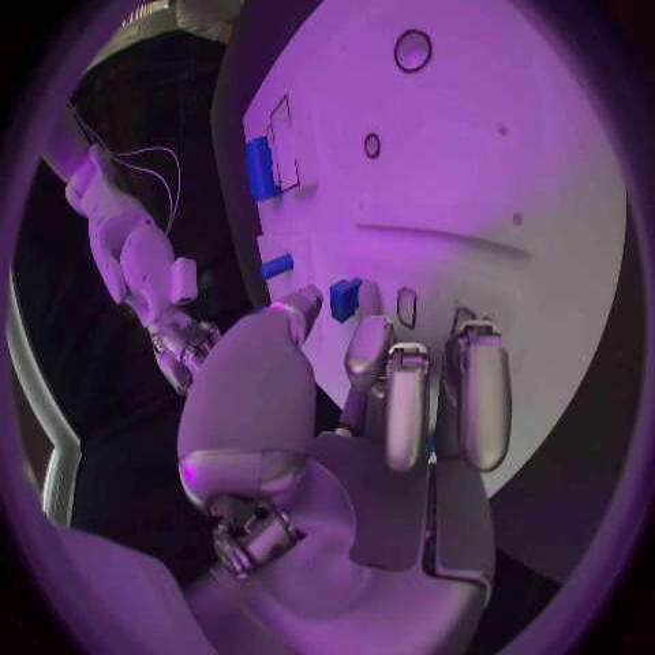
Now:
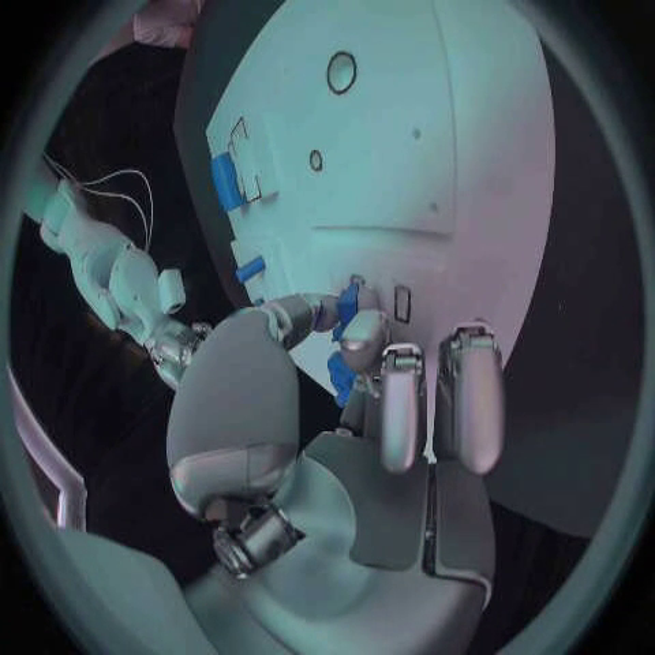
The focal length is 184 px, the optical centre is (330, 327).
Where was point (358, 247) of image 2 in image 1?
[412, 255]
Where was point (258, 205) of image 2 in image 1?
[293, 196]
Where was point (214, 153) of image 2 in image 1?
[250, 137]
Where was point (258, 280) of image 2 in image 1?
[282, 279]
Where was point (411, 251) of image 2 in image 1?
[479, 268]
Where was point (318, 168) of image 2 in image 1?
[374, 155]
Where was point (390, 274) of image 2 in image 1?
[450, 293]
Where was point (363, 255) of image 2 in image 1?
[418, 266]
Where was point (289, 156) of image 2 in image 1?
[338, 141]
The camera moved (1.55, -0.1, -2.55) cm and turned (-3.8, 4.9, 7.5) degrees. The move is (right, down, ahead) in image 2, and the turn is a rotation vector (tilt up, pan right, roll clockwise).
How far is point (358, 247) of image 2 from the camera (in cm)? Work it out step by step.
Same point in image 1: (412, 255)
Lens distortion: too large to triangulate
Depth by eye ≈ 12.9 cm
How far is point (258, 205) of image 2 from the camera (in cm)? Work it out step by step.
Same point in image 1: (293, 196)
Lens distortion: too large to triangulate
Depth by eye ≈ 19.6 cm
